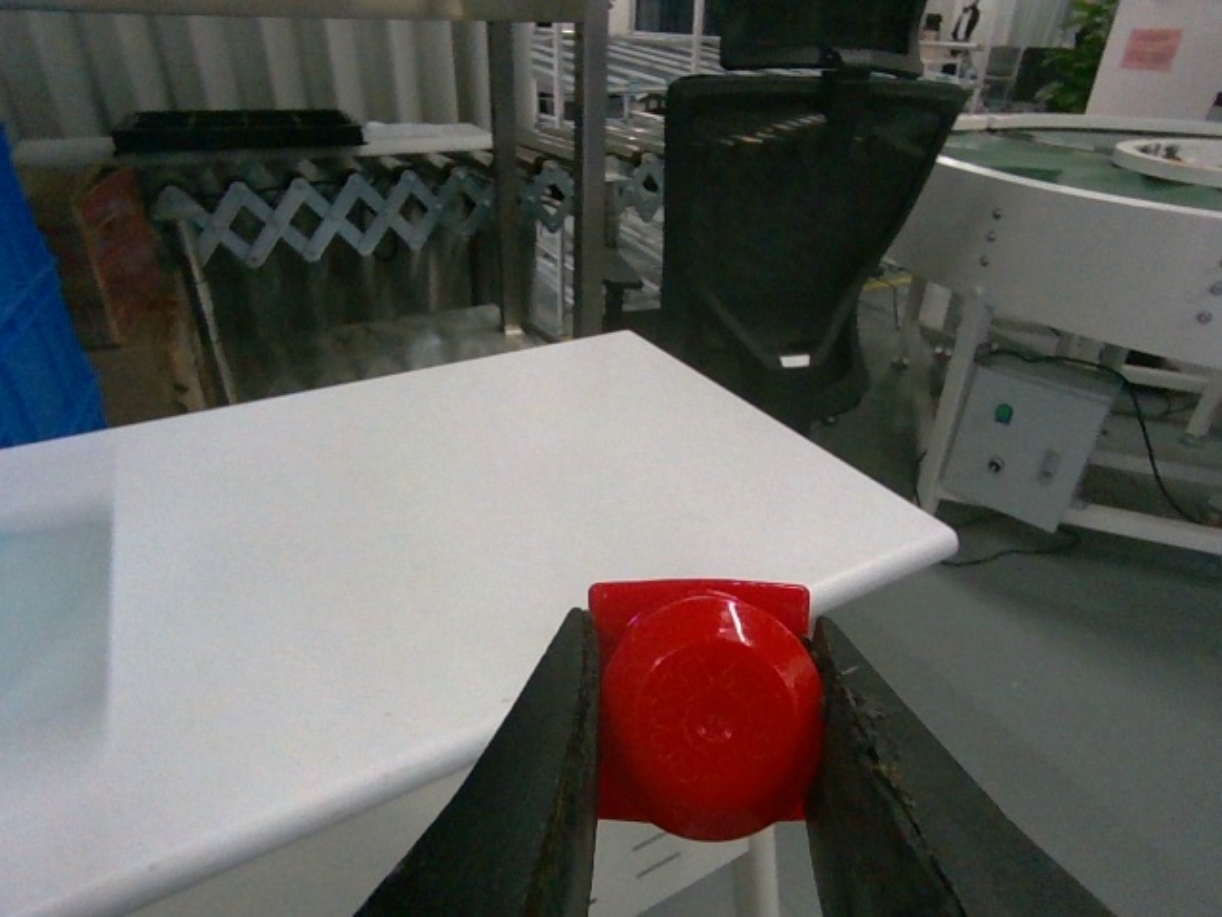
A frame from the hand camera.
Depth comparison between the red block and the shelf: which is farther? shelf
How far should the jaws open to grab the red block? Report lengths in cm. 2.5
